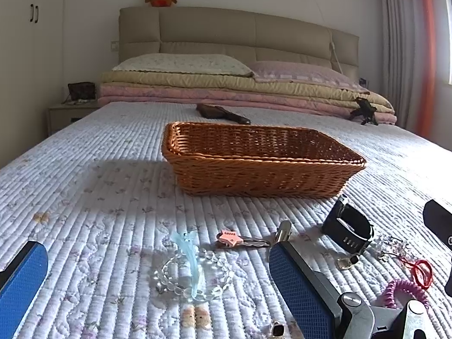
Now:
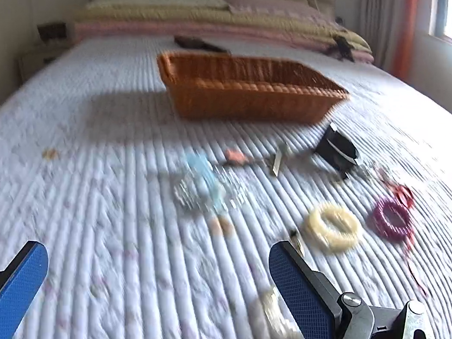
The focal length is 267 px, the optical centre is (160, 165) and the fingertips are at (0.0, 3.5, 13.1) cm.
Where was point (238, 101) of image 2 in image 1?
[241, 175]
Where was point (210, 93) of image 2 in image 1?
[210, 167]
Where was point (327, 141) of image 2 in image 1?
[335, 218]
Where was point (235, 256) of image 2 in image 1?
out of view
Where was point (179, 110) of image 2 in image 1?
[180, 183]
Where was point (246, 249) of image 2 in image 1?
out of view
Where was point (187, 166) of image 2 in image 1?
[174, 246]
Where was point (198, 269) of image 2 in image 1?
out of view
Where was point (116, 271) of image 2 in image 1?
out of view
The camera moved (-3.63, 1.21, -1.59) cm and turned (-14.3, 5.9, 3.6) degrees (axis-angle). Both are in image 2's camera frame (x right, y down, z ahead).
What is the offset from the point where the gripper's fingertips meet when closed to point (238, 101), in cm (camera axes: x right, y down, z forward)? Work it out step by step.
Match in image 1: (241, 175)
Lens distortion: too large to triangulate
Depth by eye ≈ 32.6 cm
Right of the camera ≈ 10.1 cm
Down from the camera ≈ -8.2 cm
From the fingertips = (right, down, depth) - fingertips = (10.1, -8.2, 32.6) - (0.0, 3.5, 13.1) = (10.1, -11.7, 19.5) cm
Would closing now pinch that exact spot? no
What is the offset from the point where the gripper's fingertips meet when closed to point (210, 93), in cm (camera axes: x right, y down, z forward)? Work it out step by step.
Match in image 1: (210, 167)
Lens distortion: small
Corrected for the turn = (210, 167) rotated by (14.3, -5.9, -3.6) degrees = (181, 97)
Parallax in x = 181 - 210 = -29 px
Pixels from centre = 181 - 160 = 21 px
Depth = (focal length × move right - pixels from centre × move ahead) / parallax = (267 × (-3.63) - 21 × (-1.59)) / (-29) = (-969.21 - (-33.39)) / (-29) = -935.82 / (-29) = 32.3 cm
Right of the camera ≈ 6.3 cm
Down from the camera ≈ -9.0 cm
From the fingertips = (right, down, depth) - fingertips = (6.3, -9.0, 32.3) - (0.0, 3.5, 13.1) = (6.3, -12.5, 19.2) cm
Would closing now pinch that exact spot? no
